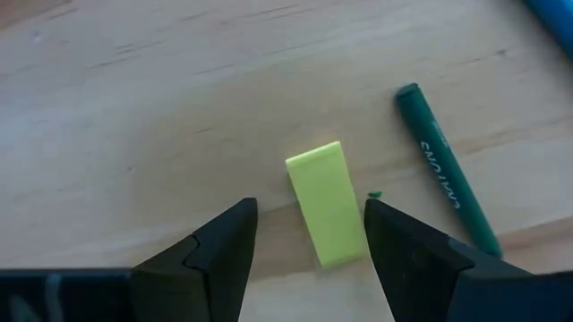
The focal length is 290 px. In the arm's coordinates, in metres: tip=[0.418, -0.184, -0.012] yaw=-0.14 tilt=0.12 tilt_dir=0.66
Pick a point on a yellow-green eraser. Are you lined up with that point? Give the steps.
Yellow-green eraser: at (329, 205)
Spot straight below the gripper: (315, 214)
Offset right in the picture: about 0.004 m
Offset up in the picture: about 0.007 m
Picture right, in the arm's axes = (cos(yaw), sin(yaw)) = (cos(-0.14), sin(-0.14)) = (0.990, -0.140)
Picture up, in the arm's axes = (-sin(yaw), cos(yaw)) = (0.140, 0.990)
Move = offset right * picture right + offset up * picture up = 0.004 * (0.990, -0.140) + 0.007 * (0.140, 0.990) = (0.005, 0.006) m
New position = tip + move = (0.418, -0.184) + (0.005, 0.006) = (0.423, -0.178) m
Distance to move = sqrt(0.005^2 + 0.006^2) = 0.008 m
Lined up (within 0.02 m)? 0.008 < 0.02, so yes
